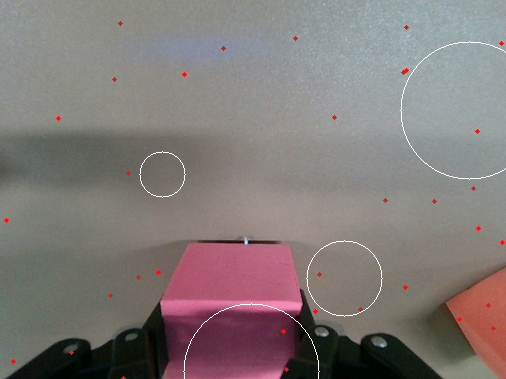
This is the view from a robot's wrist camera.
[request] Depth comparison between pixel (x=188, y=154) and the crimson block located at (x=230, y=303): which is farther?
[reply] pixel (x=188, y=154)
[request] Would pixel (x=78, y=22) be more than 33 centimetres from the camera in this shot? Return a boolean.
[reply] False
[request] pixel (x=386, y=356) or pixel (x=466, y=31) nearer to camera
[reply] pixel (x=386, y=356)
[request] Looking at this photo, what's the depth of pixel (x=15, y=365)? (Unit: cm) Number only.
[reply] 21.2
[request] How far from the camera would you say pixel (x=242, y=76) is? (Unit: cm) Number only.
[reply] 16.0
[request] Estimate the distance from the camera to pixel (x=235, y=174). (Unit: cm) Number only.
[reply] 17.5
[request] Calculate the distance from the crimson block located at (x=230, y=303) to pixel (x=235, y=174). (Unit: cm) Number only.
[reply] 7.6
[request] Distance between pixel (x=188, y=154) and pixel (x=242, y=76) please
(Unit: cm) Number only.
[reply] 5.1
